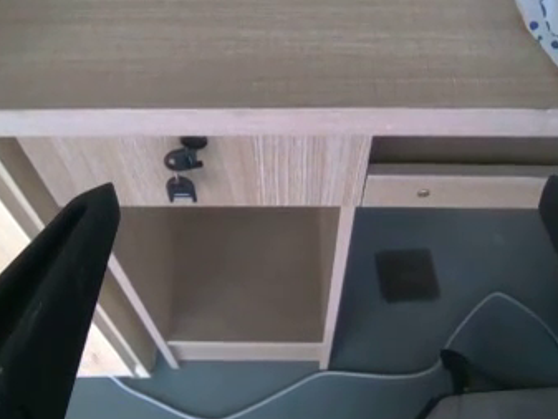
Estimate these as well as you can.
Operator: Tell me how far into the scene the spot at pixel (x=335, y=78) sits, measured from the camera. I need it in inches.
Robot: It's about 16.1 inches away.
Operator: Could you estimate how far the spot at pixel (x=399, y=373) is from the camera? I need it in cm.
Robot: I'd estimate 99.7 centimetres.
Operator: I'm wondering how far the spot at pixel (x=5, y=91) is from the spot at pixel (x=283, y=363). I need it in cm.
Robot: Just about 74.5 centimetres.
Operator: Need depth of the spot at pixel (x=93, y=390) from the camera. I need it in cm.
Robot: The spot at pixel (x=93, y=390) sits about 98.8 centimetres away.
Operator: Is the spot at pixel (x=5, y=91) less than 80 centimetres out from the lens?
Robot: yes
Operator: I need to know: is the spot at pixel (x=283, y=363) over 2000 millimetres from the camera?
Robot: no
